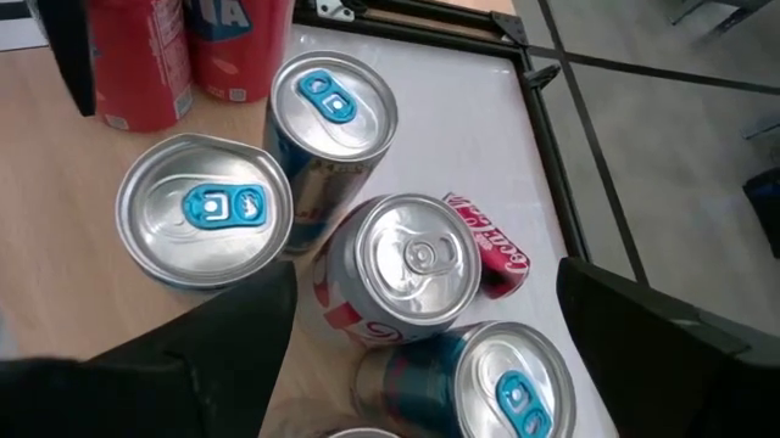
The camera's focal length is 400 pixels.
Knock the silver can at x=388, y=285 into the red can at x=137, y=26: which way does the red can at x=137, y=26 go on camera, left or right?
left
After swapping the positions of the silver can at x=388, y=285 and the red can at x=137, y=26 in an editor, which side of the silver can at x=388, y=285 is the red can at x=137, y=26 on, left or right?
right
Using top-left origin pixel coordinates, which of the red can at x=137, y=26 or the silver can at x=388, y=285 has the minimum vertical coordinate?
the red can
